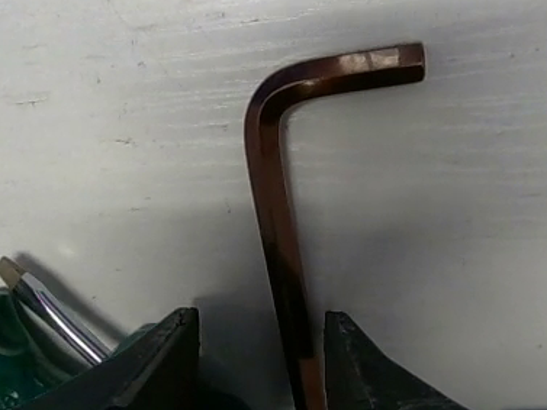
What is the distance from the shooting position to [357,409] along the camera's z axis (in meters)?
0.081

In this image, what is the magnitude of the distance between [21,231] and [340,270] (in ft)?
0.278

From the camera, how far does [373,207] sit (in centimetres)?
13.7

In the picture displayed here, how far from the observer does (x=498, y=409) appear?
154 mm

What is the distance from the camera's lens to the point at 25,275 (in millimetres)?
155

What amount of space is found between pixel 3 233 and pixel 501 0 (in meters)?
0.132

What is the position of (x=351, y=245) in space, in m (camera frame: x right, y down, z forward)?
(0.019, 0.010, 0.141)

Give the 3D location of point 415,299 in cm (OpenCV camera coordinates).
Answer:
(3.6, 2.4, 14.4)

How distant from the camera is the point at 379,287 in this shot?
0.144 metres

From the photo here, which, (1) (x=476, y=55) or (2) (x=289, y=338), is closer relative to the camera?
(1) (x=476, y=55)

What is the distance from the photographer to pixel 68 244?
5.93 inches

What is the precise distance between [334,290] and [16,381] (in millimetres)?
84

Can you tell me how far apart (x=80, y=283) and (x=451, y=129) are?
10.3cm

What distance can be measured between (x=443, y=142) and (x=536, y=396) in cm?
7.7

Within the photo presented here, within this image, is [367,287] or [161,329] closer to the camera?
[161,329]

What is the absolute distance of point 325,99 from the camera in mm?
129

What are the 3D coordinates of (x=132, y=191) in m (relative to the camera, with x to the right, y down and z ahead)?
(-0.035, -0.003, 0.143)

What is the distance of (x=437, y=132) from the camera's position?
129mm

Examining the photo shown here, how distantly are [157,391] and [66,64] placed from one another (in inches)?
3.09

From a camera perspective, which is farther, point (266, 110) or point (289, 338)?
point (289, 338)

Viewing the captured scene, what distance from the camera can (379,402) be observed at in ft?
0.271
